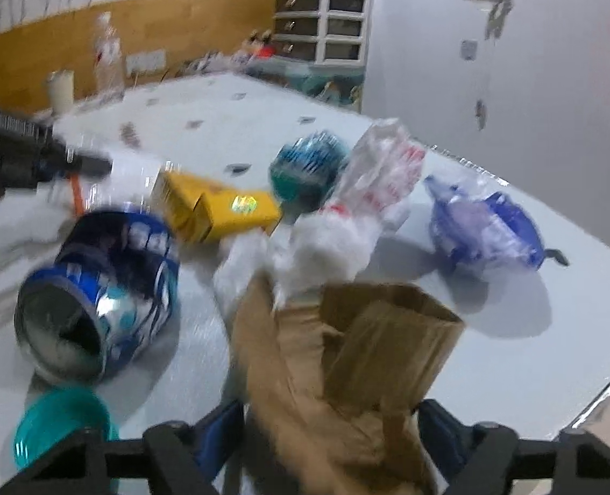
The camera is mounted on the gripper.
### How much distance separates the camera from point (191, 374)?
around 18.1 centimetres

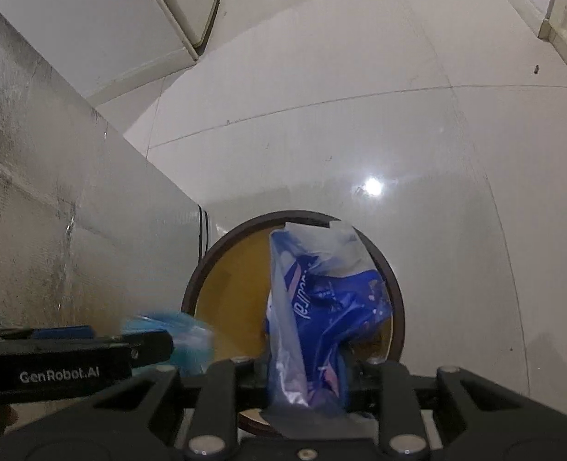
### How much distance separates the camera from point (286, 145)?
around 73.9 centimetres

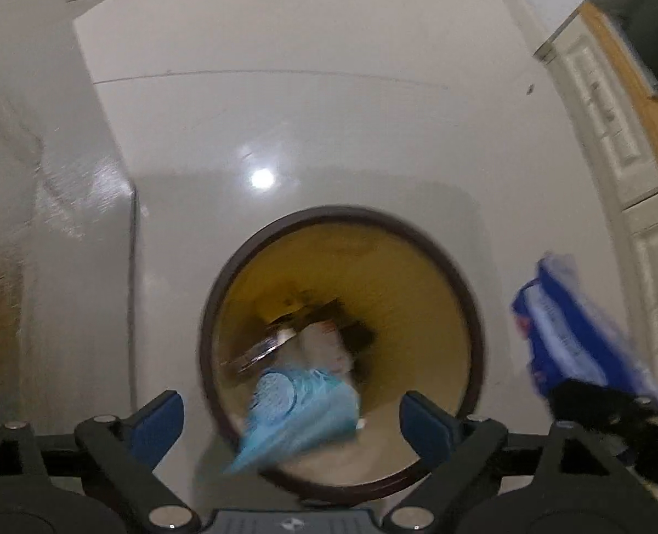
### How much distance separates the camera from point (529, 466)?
around 8.6 centimetres

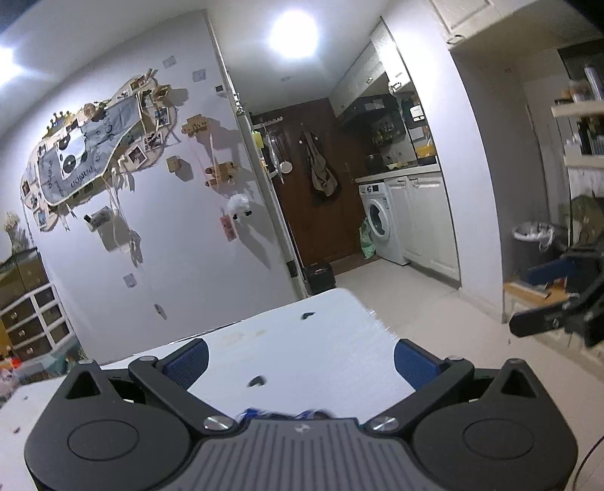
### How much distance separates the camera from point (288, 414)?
around 30.3 centimetres

